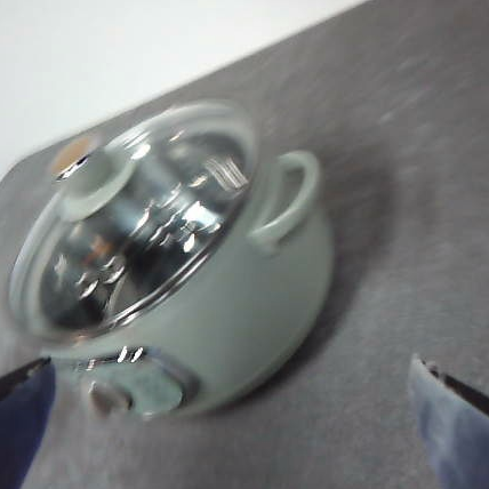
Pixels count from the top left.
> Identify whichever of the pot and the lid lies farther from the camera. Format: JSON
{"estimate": "lid"}
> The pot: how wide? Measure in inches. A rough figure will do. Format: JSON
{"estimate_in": 10}
